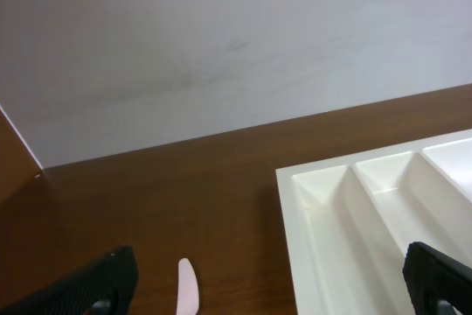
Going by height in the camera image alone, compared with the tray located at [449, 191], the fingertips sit lower.
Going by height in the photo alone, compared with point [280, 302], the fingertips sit higher.
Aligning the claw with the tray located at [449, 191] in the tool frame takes 17.8 centimetres right and 8.2 centimetres down.
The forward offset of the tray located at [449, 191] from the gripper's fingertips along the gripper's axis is 16.9 centimetres.
